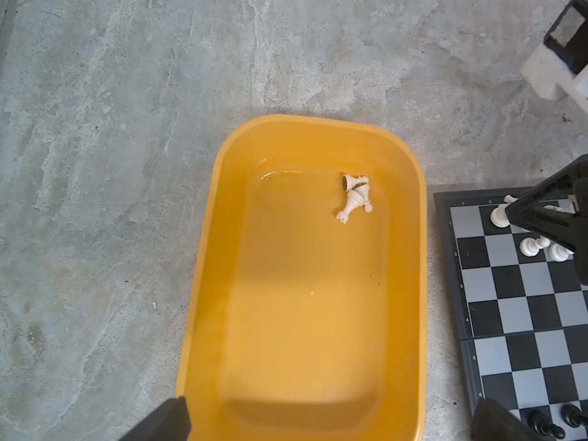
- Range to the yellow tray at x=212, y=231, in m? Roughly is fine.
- 0.23m.
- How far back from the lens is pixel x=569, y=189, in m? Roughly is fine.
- 0.18m.
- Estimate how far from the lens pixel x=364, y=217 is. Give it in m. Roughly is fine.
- 0.29m.
